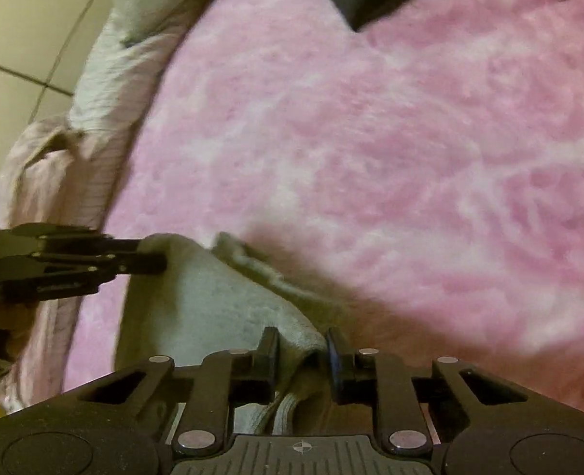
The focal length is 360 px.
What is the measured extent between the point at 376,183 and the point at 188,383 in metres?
0.19

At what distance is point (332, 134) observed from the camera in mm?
273

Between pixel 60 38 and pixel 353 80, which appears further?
pixel 60 38

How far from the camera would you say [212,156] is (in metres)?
0.40

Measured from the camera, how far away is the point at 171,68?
61.0cm

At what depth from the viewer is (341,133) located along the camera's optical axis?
26.5 centimetres

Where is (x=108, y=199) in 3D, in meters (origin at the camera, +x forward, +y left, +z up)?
(0.647, 0.365, 0.079)

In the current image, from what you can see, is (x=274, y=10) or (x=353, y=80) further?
(x=274, y=10)

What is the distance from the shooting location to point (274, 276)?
0.26m

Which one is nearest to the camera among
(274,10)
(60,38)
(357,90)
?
(357,90)

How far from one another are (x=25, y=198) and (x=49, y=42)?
1274 mm

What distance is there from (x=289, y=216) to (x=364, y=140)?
3.32 inches

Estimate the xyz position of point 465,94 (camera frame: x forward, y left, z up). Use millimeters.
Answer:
(197, -109, 92)

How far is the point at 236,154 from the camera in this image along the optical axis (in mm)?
365

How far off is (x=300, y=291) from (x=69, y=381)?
756 millimetres

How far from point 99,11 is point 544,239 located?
185.5cm

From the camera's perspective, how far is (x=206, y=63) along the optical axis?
49.1cm

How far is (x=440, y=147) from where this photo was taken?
204 mm

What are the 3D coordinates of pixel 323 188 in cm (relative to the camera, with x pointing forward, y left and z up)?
(26.7, -2.3, 3.7)

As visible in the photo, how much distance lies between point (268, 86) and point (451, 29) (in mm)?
200

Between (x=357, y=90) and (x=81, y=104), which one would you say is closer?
(x=357, y=90)

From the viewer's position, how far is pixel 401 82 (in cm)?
23.4

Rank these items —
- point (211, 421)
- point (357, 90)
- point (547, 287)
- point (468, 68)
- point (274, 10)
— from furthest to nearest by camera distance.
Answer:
point (274, 10) → point (357, 90) → point (468, 68) → point (547, 287) → point (211, 421)
